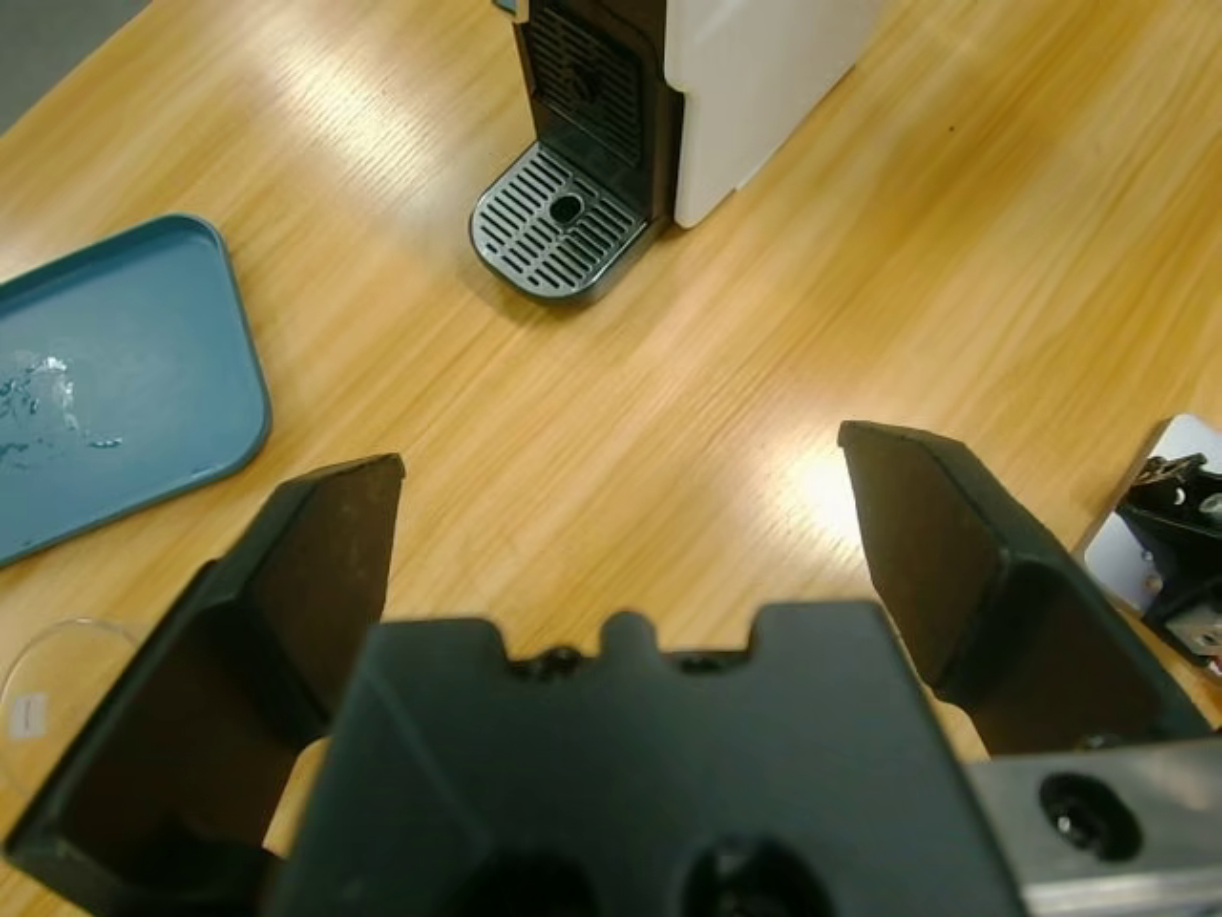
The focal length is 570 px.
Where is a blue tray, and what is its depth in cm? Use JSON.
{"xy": [134, 392], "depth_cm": 32.4}
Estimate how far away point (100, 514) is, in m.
0.30
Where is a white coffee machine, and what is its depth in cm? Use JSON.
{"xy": [663, 100], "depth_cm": 23.9}
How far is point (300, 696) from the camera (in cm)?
8.1
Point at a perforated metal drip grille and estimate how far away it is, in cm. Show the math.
Position in the image: (548, 228)
Opposite edges: (495, 183), (603, 272)
Size in the image = sqrt((603 - 495)^2 + (272 - 183)^2) = 140 px
True size ≈ 8.1 cm
Distance = focal length * true size / size in the image = 570 * 8.1 / 140 = 33.0 cm
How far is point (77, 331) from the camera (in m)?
0.33
